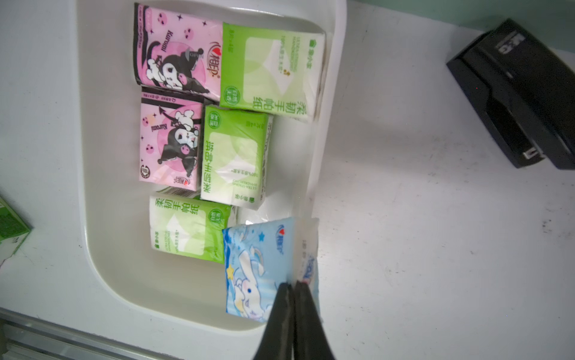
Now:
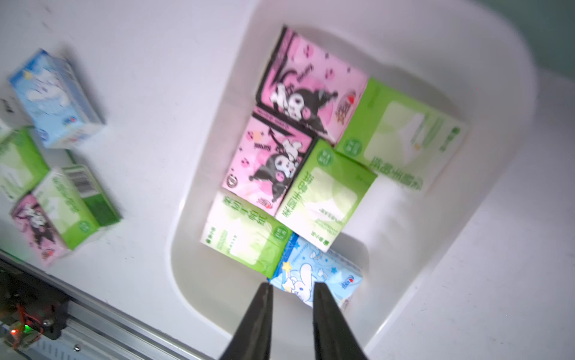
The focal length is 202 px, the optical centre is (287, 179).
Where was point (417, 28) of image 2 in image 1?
out of view
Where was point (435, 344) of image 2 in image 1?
[341, 287]
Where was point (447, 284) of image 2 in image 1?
[335, 226]
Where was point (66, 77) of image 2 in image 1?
out of view
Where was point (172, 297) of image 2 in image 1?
[98, 297]
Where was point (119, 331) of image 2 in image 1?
[57, 345]
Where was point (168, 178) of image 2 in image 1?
[66, 177]
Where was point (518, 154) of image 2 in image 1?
[362, 88]
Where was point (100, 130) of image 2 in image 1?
out of view
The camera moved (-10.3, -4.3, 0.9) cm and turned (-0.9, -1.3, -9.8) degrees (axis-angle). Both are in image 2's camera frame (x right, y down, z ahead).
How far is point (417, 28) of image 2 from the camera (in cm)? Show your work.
Match in image 1: out of view, so can't triangulate
Estimated depth ≈ 15.1 cm
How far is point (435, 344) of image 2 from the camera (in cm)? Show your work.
Match in image 1: (341, 287)
Lens distortion: small, but non-square pixels can throw off triangulation
Estimated depth ≈ 19.7 cm
